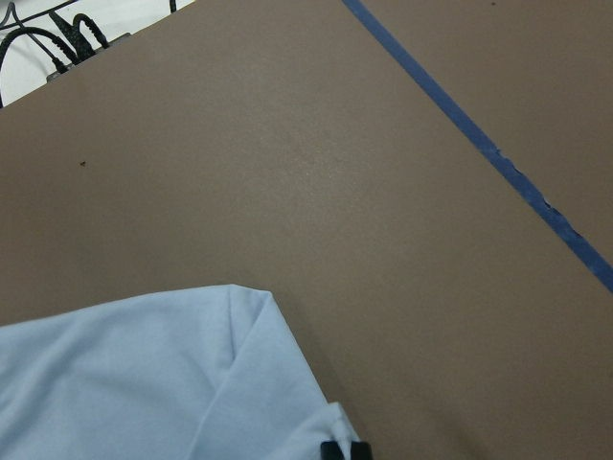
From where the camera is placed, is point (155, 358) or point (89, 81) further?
point (89, 81)

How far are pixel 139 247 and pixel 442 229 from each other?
178mm

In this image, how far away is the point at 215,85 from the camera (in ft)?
0.988

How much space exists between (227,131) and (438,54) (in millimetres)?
148

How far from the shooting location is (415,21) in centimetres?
30.5

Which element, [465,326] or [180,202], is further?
[180,202]

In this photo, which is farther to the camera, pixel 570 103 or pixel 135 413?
pixel 570 103

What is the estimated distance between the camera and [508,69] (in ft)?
0.929

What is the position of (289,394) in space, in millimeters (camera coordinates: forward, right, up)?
(218, -9, -82)

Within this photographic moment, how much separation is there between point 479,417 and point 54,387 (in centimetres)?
22.2

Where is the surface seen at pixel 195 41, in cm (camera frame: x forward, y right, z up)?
(31.7, -8.0, 13.4)

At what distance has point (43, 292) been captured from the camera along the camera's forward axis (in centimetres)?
26.0

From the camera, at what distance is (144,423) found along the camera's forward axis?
22.8 centimetres

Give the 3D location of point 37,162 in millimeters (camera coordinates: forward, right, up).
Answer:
(293, -179, 44)

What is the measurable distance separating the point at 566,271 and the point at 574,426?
0.076 m

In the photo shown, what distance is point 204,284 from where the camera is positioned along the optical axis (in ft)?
0.829

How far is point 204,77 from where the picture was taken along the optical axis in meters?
0.305

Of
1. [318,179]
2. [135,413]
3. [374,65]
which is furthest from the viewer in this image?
[374,65]

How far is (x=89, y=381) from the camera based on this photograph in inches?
9.37

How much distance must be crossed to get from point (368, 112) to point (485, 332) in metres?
0.148

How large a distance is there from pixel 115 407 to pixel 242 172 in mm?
149

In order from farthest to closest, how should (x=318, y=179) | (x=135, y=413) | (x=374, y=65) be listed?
(x=374, y=65), (x=318, y=179), (x=135, y=413)

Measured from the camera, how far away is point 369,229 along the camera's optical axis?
254 millimetres
